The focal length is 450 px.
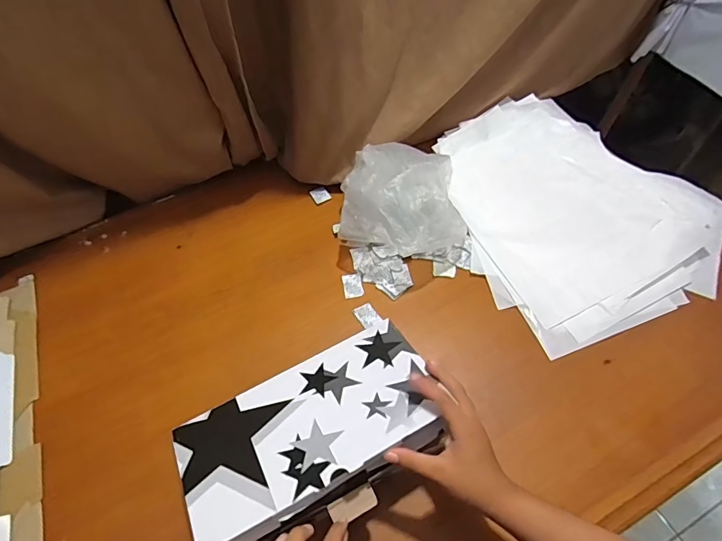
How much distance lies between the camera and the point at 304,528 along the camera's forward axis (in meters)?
0.404

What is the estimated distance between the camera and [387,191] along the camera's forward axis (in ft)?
2.085

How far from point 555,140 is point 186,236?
66.3cm

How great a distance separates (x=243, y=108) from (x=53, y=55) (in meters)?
0.236

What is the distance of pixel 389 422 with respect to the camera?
45.1 cm

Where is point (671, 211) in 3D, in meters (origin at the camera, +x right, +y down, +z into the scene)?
(0.478, -0.090, 0.703)

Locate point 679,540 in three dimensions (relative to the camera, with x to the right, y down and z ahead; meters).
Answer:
(0.791, 0.671, 1.107)

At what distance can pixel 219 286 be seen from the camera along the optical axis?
69.2 cm

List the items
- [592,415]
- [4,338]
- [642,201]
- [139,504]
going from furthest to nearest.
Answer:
[642,201], [4,338], [592,415], [139,504]

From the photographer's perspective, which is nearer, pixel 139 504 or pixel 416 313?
pixel 139 504

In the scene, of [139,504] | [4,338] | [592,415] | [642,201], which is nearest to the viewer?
[139,504]

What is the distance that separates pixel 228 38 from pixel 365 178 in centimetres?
24.8

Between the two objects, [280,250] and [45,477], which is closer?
[45,477]

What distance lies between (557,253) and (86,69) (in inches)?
27.24

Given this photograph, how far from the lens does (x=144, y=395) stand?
0.598m

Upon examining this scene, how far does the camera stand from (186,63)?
1.970 ft

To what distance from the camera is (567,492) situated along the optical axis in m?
0.542

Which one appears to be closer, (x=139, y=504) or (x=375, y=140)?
(x=139, y=504)

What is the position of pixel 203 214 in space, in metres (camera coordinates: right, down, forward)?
(-0.274, -0.097, 0.781)

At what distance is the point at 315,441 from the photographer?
0.448 m

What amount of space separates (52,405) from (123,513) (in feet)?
0.631

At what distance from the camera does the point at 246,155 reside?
77.0 centimetres

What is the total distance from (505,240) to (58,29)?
25.36 inches
